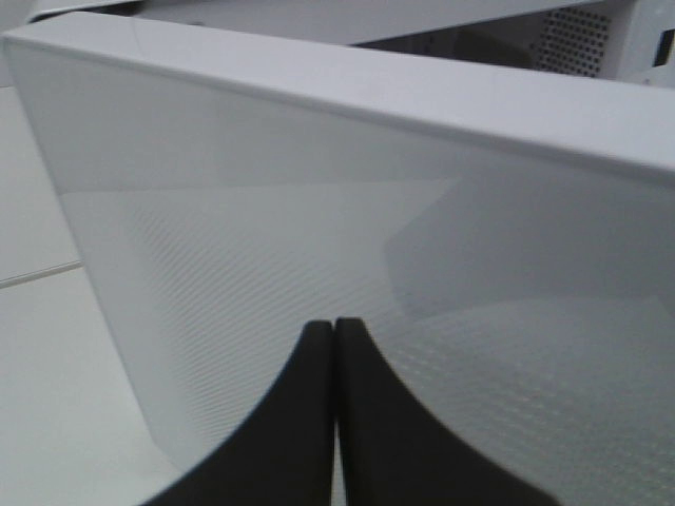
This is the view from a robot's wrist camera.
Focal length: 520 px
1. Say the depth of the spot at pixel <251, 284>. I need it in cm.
16.8 centimeters.
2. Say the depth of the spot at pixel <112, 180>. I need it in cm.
18.2 centimeters.
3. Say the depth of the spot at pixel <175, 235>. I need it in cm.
17.8 centimeters.
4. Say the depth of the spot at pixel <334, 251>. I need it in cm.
13.8 centimeters.
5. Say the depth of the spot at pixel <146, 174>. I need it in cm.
16.9 centimeters.
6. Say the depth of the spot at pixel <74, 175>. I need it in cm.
19.4 centimeters.
